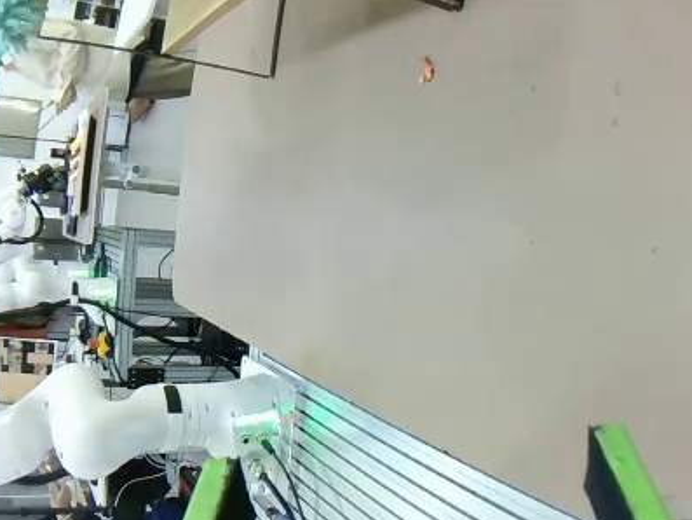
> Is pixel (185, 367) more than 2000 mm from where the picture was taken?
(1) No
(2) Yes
2
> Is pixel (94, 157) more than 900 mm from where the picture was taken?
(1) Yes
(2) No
1
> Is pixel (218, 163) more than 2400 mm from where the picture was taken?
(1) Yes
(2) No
2
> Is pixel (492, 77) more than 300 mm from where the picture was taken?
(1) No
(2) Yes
2
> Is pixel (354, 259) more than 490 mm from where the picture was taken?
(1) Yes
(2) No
1
